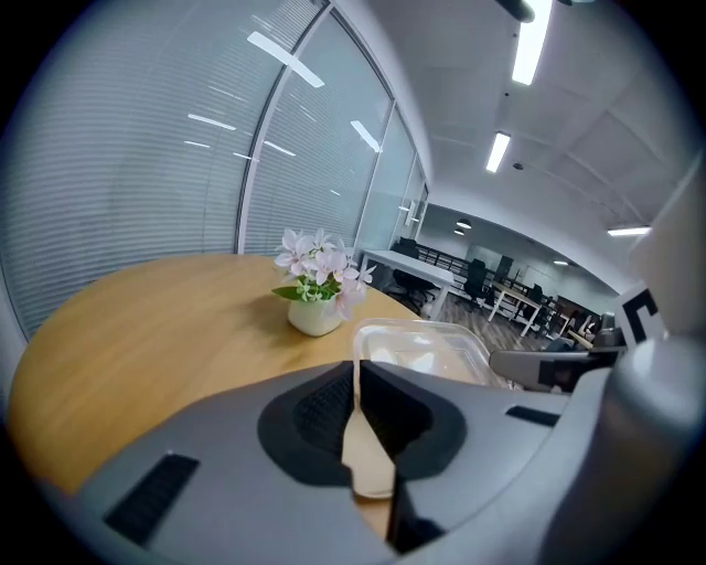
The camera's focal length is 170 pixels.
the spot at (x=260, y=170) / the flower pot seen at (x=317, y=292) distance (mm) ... 754
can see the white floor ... False.
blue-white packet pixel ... No blue-white packet visible.
